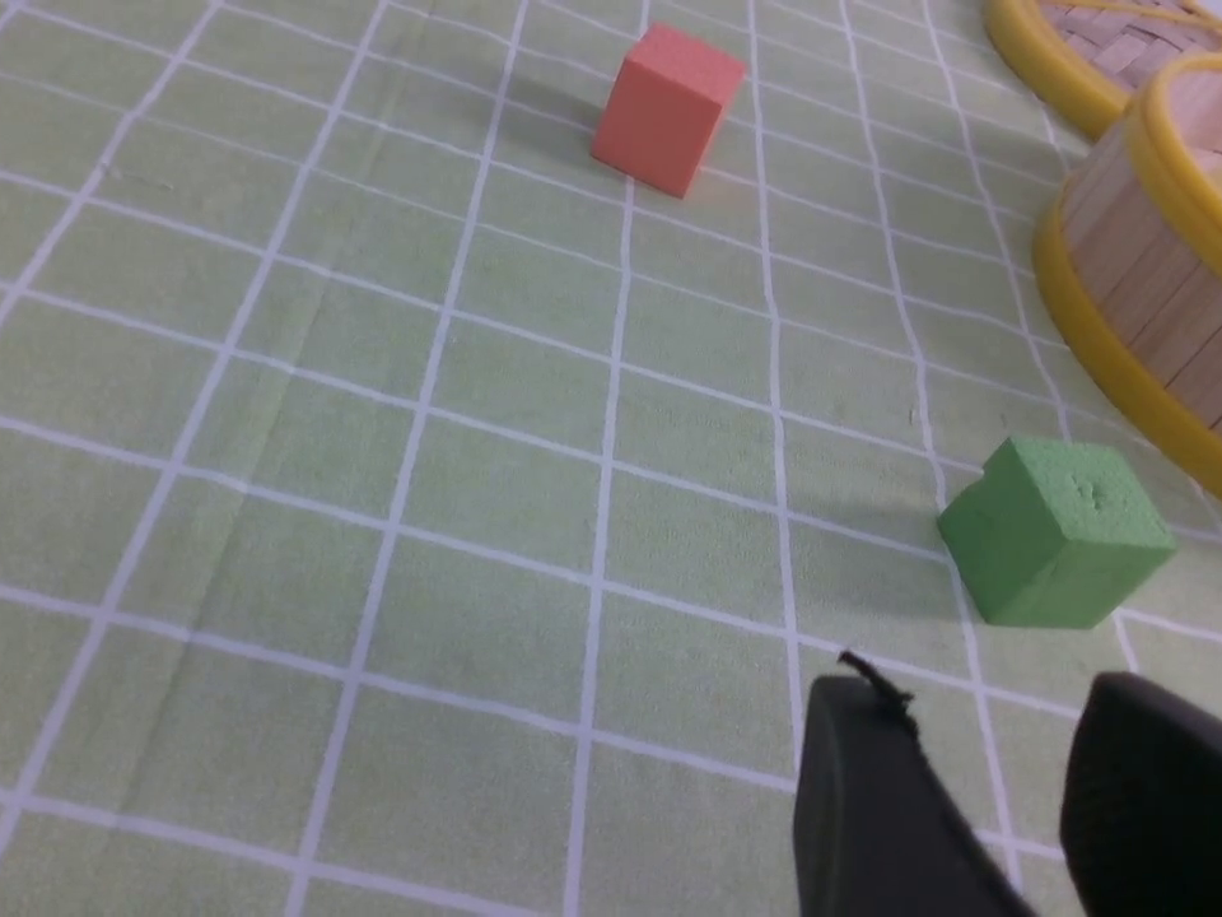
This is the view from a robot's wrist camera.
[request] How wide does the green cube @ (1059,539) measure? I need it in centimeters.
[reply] Around 5.2 cm across.
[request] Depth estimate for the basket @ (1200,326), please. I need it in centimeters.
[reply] 35.2 cm.
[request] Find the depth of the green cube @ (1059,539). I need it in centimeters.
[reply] Looks like 26.9 cm.
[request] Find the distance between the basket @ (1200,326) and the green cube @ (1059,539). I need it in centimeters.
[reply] Around 13.0 cm, point to point.
